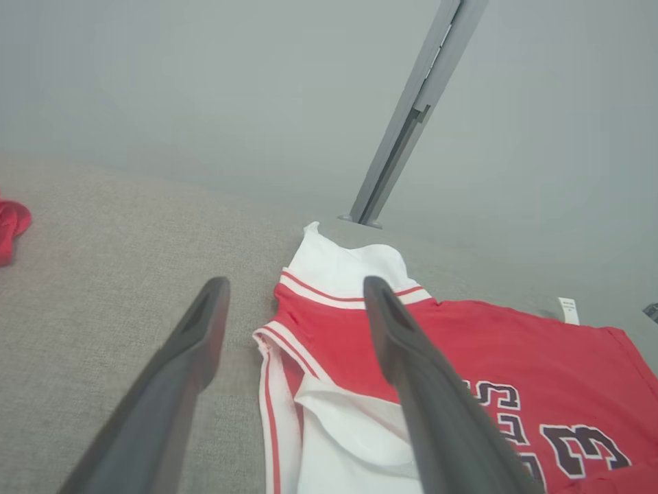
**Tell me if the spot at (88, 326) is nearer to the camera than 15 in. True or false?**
true

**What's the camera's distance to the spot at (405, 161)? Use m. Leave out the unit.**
0.717

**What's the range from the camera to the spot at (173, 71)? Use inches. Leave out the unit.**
22.1

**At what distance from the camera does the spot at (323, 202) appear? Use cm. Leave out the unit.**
73.7

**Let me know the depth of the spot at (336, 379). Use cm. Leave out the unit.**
21.9

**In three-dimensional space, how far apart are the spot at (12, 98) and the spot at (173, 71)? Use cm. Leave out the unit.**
29.8

